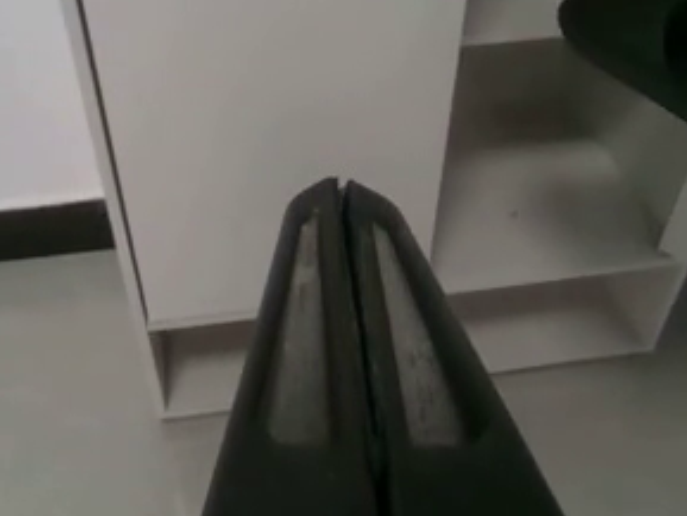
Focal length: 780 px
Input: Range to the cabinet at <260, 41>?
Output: 43.1 cm
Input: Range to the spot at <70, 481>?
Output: 62.7 cm
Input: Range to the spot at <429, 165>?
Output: 52.5 cm
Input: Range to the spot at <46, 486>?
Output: 62.2 cm
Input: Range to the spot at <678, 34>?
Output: 35.0 cm
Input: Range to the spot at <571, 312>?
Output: 75.4 cm
